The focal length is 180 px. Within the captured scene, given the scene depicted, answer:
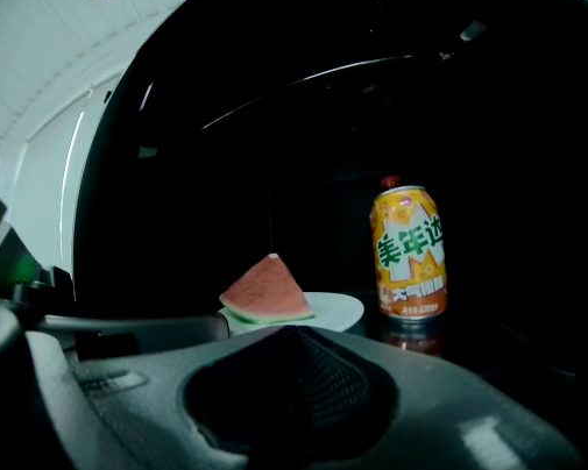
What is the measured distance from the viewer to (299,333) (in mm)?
99

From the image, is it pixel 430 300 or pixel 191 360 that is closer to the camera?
pixel 191 360

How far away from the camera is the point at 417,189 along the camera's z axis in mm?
128

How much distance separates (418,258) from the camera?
117mm

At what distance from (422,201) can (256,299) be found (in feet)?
0.544

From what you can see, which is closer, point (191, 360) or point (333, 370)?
point (191, 360)

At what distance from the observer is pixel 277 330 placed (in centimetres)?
9.5

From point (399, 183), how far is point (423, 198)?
0.086 metres

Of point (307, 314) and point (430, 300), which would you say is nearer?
point (430, 300)

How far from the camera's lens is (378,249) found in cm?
14.2

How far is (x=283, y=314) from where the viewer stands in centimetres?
15.1

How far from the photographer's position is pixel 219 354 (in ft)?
0.201

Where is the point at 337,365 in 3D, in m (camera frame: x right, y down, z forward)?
(0.020, 0.062, 0.071)

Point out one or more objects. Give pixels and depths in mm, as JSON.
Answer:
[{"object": "can", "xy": [409, 251], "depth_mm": 120}, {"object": "wedge", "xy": [267, 286], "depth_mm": 158}]

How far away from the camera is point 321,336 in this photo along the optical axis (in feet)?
0.297

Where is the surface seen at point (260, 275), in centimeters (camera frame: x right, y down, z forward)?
(-3.2, 3.8, 16.1)

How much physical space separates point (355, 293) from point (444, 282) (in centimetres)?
17.1

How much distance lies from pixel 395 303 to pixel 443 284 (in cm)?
4.2
